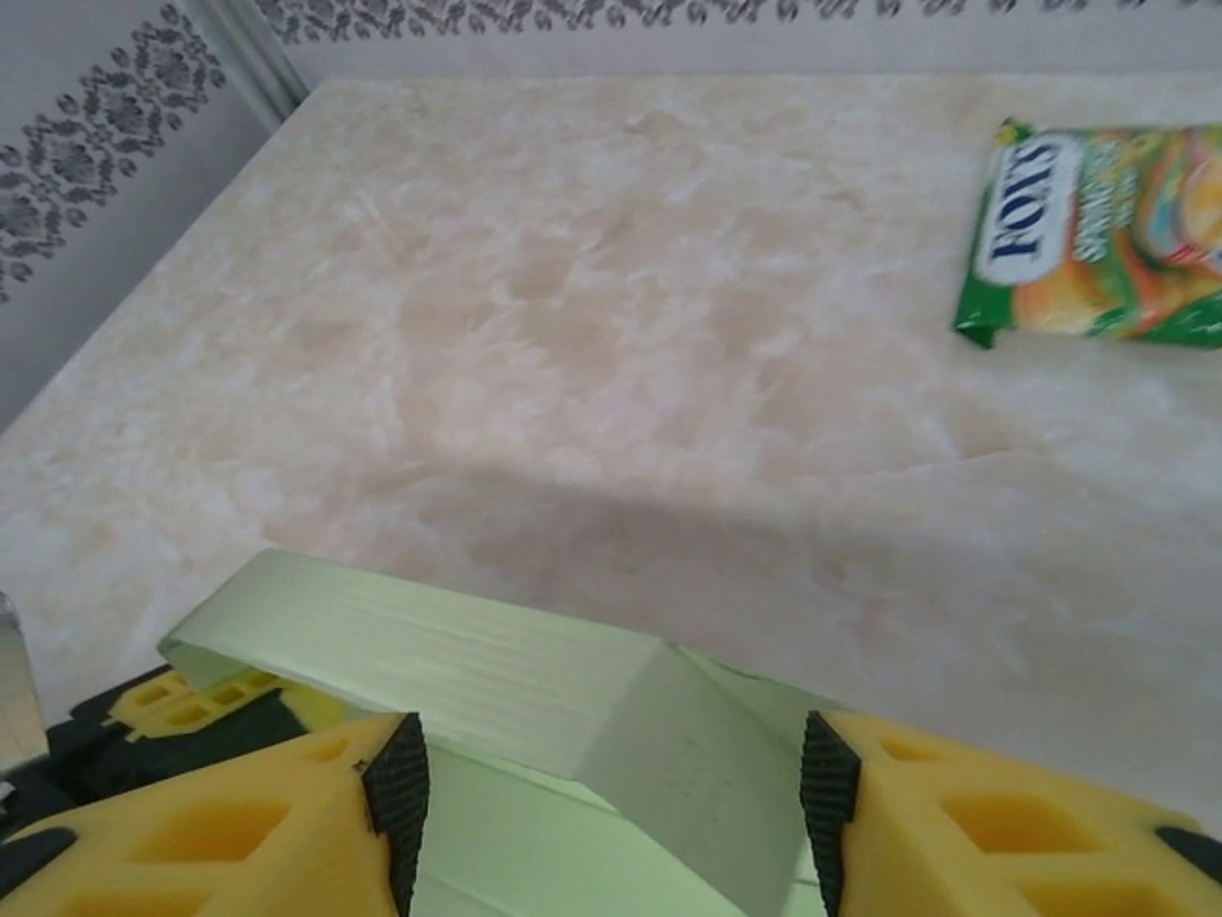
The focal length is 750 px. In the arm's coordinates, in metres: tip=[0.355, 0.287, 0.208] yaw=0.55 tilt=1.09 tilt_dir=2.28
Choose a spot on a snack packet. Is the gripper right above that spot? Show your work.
Snack packet: pixel (1096, 243)
Spot straight below the gripper: (711, 834)
Error right in the image ≈ 0.167 m
Error up in the image ≈ 0.232 m
Image right, in the arm's axes = (cos(yaw), sin(yaw)) = (cos(0.55), sin(0.55)) = (0.853, 0.523)
Image up, in the arm's axes = (-sin(yaw), cos(yaw)) = (-0.523, 0.853)
Move = error right * image right + error up * image up = 0.167 * (0.853, 0.523) + 0.232 * (-0.523, 0.853) = (0.021, 0.285) m
Goal = tip + move = (0.355, 0.287) + (0.021, 0.285) = (0.376, 0.572) m
Length of the move = sqrt(0.021^2 + 0.285^2) = 0.286 m
Lined up (within 0.02 m)? 0.286 >= 0.02, so no
